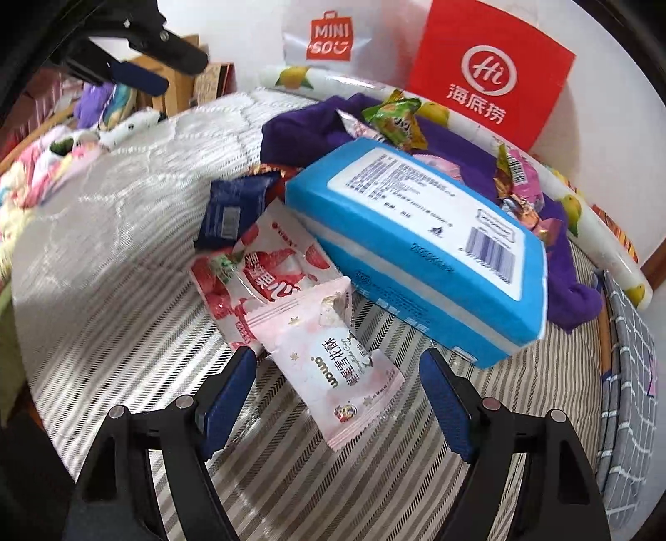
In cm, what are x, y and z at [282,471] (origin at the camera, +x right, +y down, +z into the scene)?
(-2.6, 9.0, 9.6)

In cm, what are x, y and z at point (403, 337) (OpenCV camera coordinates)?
(3.9, 3.3, 14.8)

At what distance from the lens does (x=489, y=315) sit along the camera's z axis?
0.109m

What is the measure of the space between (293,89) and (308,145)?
28.4 cm

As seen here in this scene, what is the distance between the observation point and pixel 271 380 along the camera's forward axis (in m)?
0.121

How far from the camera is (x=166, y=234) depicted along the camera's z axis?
15.8 centimetres

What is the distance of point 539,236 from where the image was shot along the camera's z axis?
15.3 centimetres

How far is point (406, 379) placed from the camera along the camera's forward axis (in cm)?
13.2

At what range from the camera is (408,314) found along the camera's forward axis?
143mm

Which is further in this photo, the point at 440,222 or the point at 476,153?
the point at 476,153

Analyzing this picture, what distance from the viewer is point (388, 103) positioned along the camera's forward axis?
0.239 meters

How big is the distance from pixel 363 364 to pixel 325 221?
0.072 m

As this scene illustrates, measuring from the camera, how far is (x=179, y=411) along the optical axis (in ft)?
0.202

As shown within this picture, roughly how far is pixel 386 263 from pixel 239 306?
77mm

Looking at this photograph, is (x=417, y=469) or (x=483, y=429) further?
(x=417, y=469)

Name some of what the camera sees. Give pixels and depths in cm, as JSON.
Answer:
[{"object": "pale pink snack packet", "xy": [333, 366], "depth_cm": 10.8}, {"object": "strawberry packet", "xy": [258, 271], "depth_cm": 13.3}]

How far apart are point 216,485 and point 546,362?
9.60 inches

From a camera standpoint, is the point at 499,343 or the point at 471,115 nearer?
the point at 499,343
